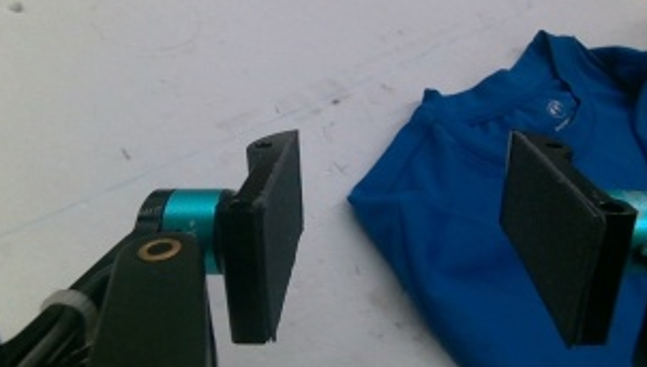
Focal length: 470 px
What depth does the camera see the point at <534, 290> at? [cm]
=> The point at <534, 290> sits about 17.7 centimetres away.
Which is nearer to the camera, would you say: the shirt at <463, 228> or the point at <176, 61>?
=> The shirt at <463, 228> is in front.
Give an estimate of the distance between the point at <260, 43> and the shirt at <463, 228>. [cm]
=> The distance is about 13.8 centimetres.
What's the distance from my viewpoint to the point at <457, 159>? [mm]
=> Looks like 209 millimetres.
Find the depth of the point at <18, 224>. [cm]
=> Roughly 15.7 centimetres from the viewpoint.
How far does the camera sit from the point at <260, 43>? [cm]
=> 24.0 centimetres.
